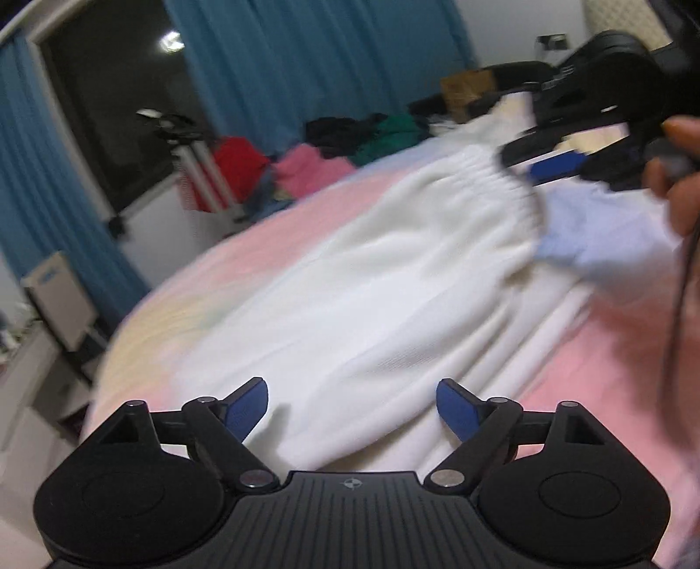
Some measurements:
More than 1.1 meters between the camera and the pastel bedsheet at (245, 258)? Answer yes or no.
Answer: No
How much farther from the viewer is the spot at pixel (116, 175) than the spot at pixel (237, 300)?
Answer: 0.98 meters
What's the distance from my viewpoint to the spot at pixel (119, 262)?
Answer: 1.50 meters
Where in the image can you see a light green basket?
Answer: Not in the image
